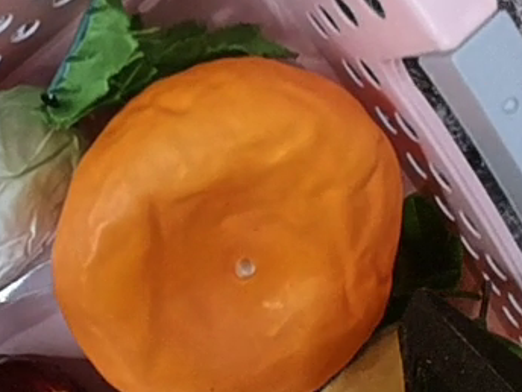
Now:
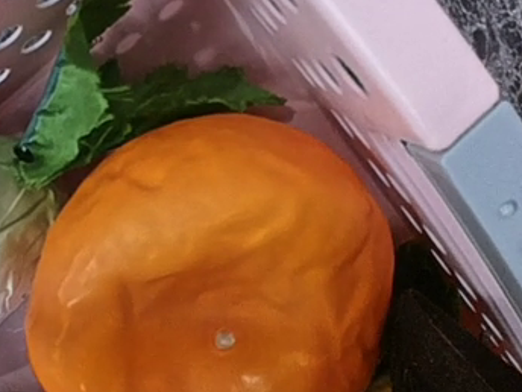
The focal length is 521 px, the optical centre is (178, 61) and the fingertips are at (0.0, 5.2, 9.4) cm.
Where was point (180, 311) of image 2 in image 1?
[205, 235]
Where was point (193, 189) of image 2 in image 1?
[219, 110]
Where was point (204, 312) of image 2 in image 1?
[227, 237]
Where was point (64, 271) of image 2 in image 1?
[94, 195]
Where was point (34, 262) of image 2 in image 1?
[58, 205]
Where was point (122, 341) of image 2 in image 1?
[148, 264]
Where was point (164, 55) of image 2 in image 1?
[184, 13]
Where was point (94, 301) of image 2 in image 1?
[124, 222]
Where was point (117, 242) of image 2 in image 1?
[148, 163]
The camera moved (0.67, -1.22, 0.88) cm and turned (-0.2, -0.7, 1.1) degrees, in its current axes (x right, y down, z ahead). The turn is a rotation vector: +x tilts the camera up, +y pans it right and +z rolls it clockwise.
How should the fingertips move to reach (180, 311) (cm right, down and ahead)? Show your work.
Same point in image 1: (205, 235)
Lens distortion: too large to triangulate
Estimated depth ≈ 8.3 cm
Right of the camera ≈ 0.0 cm
Down from the camera ≈ 4.3 cm
From the fingertips = (right, down, depth) − fingertips = (0.0, 4.3, 8.3) − (0.0, 5.2, 9.4) = (0.0, -0.9, -1.1) cm
Between the fingers? maybe
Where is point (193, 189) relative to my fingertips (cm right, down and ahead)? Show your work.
Same point in image 1: (219, 110)
Lens distortion: small
Without the rotation = (219, 110) rotated by (0.2, 0.7, -1.1) degrees = (226, 107)
Shift in y = 107 − 189 = -82 px
Pixels from centre = 107 − 61 = 46 px
Depth = (focal length × move down − pixels from centre × move ahead) ÷ shift = (521 × (-1.22) − 46 × 0.88) ÷ (-82) = (-635.62 − 40.48) ÷ (-82) = -676.1 ÷ (-82) = 8.2 cm
Right of the camera = (x − centre x) × depth ÷ focal length = (193 − 178) × 8.2 ÷ 521 = 0.2 cm
Down from the camera = (y − centre y) × depth ÷ focal length = (189 − 61) × 8.2 ÷ 521 = 2.0 cm
From the fingertips = (right, down, depth) − fingertips = (0.2, 2.0, 8.2) − (0.0, 5.2, 9.4) = (0.2, -3.2, -1.2) cm
Between the fingers? no
